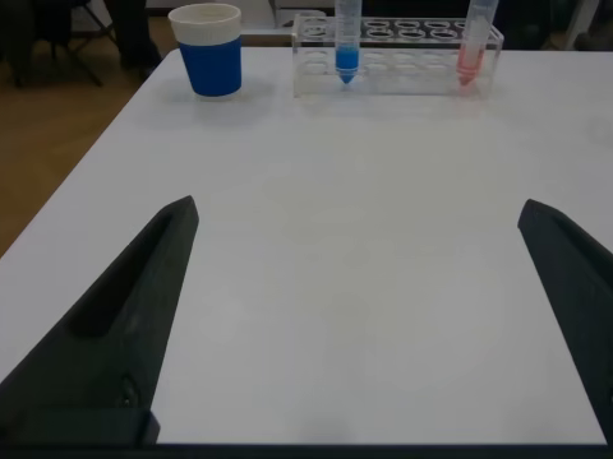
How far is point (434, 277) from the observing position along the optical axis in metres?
0.288

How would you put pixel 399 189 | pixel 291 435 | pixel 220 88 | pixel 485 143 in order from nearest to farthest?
pixel 291 435 → pixel 399 189 → pixel 485 143 → pixel 220 88

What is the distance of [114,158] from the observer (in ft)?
1.338

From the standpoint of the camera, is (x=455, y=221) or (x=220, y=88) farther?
(x=220, y=88)

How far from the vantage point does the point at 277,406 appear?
22.6 centimetres

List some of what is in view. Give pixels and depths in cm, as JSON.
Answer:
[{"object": "blue tube", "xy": [348, 43], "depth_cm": 45.9}]

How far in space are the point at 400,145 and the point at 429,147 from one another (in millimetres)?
30

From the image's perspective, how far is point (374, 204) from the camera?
1.145ft

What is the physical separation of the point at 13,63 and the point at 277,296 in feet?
8.088

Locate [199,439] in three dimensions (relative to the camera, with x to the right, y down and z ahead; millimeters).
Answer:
(-55, 108, 214)

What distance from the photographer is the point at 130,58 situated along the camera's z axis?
2.190 metres

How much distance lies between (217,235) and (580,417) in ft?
0.860

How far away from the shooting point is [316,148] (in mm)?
414

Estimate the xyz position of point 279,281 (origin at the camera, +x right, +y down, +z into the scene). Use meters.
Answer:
(-0.019, 0.036, 0.290)

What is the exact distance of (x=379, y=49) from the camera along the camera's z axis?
494 millimetres

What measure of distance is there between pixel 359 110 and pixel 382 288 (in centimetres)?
26.1

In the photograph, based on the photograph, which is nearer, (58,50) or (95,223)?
(95,223)

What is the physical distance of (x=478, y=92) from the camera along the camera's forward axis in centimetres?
49.6
